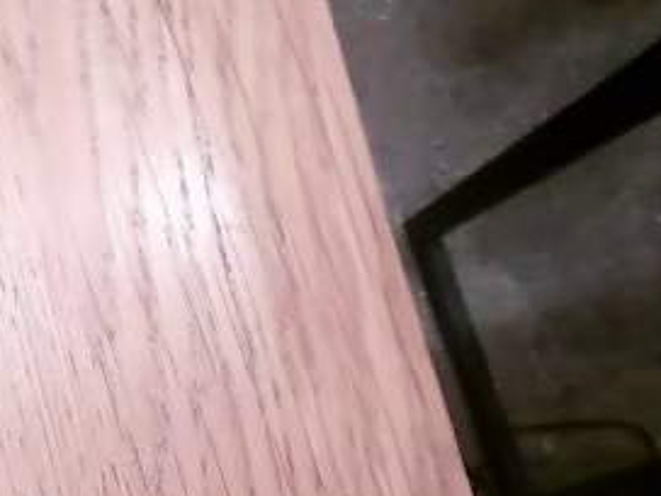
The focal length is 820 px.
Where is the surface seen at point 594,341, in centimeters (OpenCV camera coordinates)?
(20.5, 7.9, 73.8)

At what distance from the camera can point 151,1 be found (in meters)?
0.151

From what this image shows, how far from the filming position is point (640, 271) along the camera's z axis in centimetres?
75.2

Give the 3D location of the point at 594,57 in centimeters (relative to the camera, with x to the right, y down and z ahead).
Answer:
(20.5, -15.0, 78.3)

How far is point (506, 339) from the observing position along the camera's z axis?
28.46 inches

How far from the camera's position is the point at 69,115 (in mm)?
144

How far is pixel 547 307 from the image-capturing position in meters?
0.733

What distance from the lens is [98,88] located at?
14.6 cm

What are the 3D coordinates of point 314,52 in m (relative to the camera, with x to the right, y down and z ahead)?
(-0.003, -0.034, 0.158)

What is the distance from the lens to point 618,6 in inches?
31.22

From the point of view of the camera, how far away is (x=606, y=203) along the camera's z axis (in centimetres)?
75.3

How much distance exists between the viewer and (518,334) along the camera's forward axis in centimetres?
72.6
